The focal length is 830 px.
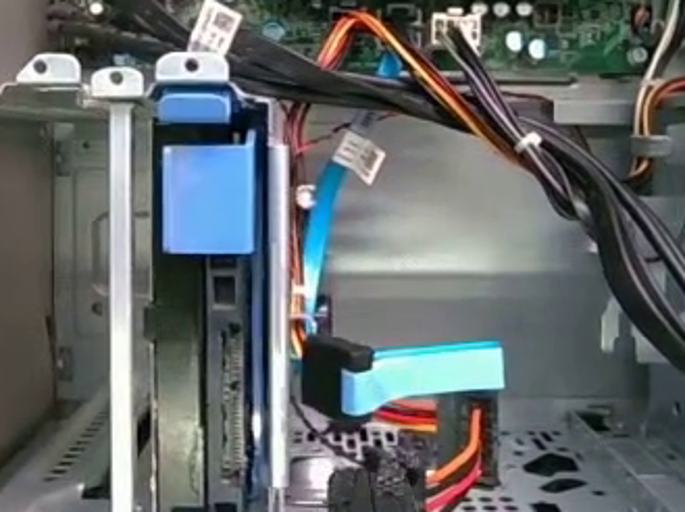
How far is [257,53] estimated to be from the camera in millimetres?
263

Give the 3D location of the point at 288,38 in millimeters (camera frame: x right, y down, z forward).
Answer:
(-22, -89, 329)

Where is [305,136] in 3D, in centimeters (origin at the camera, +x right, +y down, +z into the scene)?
(-1.4, -4.4, 29.7)

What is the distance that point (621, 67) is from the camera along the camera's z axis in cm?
33.7

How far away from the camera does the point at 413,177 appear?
1.171 feet

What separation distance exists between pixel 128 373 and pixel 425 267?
183 mm

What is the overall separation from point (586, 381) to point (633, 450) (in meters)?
0.04

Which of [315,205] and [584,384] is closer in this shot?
[315,205]

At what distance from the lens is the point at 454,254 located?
0.36 metres

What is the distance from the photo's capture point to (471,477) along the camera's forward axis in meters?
0.20

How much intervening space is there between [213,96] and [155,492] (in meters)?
0.10

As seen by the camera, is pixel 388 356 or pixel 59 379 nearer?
pixel 388 356

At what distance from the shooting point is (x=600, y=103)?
34.3 cm

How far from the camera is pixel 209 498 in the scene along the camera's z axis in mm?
210

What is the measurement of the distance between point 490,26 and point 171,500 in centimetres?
22.1

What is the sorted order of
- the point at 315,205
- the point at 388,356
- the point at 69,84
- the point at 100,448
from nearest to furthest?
the point at 388,356 < the point at 69,84 < the point at 100,448 < the point at 315,205

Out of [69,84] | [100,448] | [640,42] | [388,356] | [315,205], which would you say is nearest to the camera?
[388,356]

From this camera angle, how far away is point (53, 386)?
0.34 m

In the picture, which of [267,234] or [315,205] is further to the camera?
[315,205]

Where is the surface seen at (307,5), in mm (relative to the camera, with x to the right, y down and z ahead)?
(-14, -102, 327)

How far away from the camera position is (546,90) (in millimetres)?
348

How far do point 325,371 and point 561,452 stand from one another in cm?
20.4

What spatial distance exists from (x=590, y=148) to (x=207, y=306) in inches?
8.25
